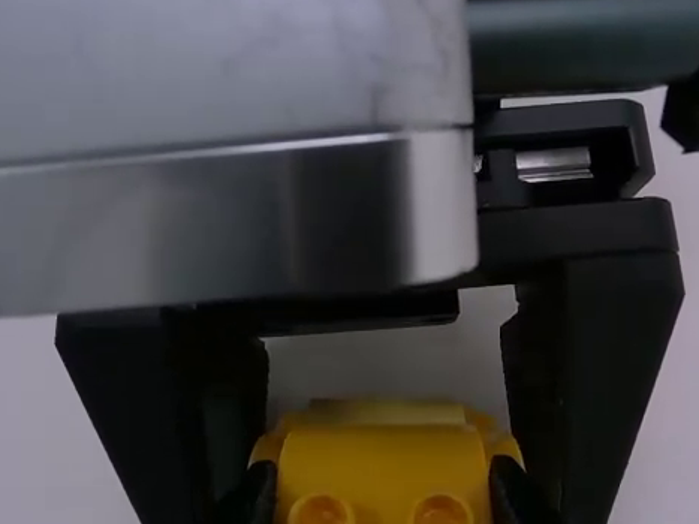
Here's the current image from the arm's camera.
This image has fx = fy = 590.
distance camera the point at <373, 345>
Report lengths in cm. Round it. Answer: 17 centimetres
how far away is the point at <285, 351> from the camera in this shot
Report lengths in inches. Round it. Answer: 7 inches
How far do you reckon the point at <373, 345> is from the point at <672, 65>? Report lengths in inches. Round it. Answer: 5 inches
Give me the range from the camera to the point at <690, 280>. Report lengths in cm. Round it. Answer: 19 centimetres
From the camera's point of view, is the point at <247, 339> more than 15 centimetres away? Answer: no
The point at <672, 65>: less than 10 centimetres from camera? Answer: yes
